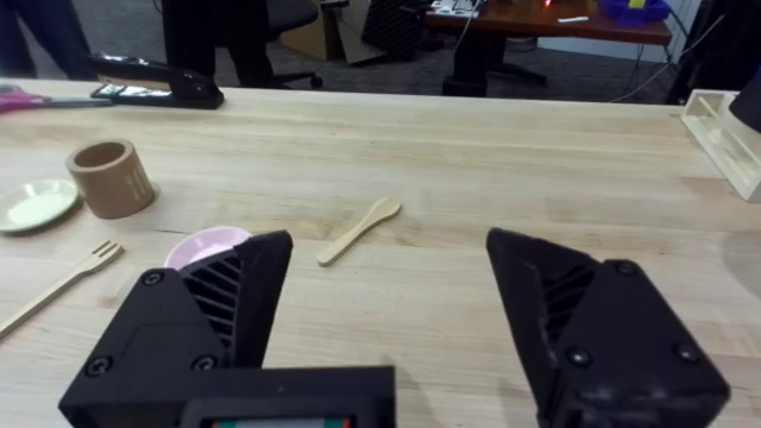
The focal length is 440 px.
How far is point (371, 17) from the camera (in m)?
2.84
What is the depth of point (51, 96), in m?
0.62
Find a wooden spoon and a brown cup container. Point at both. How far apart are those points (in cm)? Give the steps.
Wooden spoon: at (360, 230), depth: about 41.0 cm
Brown cup container: at (109, 178), depth: about 40.4 cm
Gap in the image plane: about 23.8 cm
Depth gap = 41.0 - 40.4 = 0.6 cm
Straight-line distance = sqrt(gap in the image plane^2 + depth gap^2) = sqrt(23.8^2 + 0.6^2) = 23.8 cm
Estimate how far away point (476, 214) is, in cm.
43.6
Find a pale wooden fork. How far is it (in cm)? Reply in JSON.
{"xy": [60, 287], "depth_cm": 35.9}
